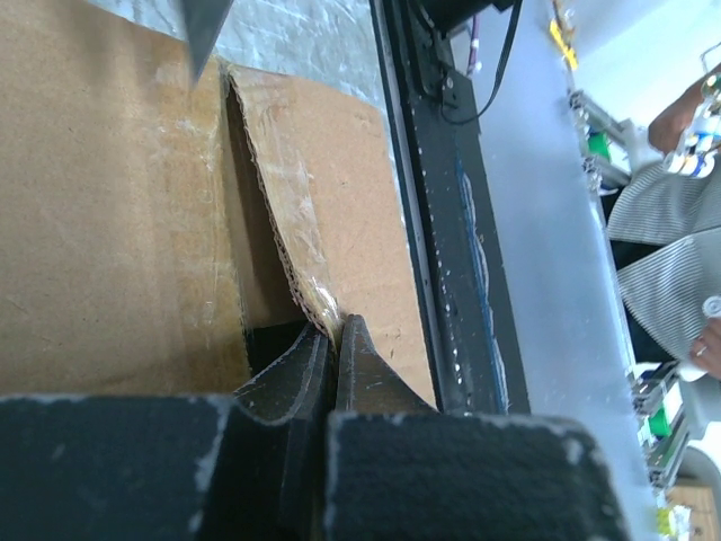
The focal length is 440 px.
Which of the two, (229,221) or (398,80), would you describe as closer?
(229,221)

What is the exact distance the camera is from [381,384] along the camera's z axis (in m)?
0.09

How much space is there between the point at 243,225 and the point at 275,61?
0.21 metres

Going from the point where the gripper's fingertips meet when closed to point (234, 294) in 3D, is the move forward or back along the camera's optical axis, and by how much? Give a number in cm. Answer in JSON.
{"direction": "back", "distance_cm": 3.1}

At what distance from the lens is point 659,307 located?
0.86 meters

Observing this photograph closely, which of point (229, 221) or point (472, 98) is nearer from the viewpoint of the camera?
point (229, 221)

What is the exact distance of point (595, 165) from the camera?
772 mm

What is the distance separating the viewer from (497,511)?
0.03m

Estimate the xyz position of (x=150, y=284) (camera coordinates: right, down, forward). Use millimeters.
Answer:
(-48, 3, 100)

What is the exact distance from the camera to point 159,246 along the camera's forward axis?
0.10 meters

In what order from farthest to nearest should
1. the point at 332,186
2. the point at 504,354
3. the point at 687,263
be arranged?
the point at 687,263 > the point at 504,354 > the point at 332,186

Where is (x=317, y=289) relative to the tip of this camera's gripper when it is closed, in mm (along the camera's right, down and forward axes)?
(-6, -13, -23)

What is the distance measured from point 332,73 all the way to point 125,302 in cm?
28.5

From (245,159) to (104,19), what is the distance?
45 mm

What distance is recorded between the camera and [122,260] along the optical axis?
96 millimetres

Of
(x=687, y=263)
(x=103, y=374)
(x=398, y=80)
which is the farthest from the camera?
(x=687, y=263)

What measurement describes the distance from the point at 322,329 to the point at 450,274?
0.941ft

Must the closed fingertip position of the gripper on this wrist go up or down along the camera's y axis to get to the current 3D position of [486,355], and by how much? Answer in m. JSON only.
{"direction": "down", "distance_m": 0.059}

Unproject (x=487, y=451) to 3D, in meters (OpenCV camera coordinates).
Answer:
(0.009, 0.013, 0.032)

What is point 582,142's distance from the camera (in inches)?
30.75

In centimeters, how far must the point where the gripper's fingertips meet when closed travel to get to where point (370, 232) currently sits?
3.9

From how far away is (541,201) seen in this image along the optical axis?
0.59 metres

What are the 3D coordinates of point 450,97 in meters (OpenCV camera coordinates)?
(0.089, -0.172, 0.431)

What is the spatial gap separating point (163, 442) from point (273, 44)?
31.1 centimetres

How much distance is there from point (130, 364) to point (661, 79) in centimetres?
161.2

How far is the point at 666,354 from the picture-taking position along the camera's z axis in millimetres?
899

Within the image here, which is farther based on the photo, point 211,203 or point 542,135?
point 542,135
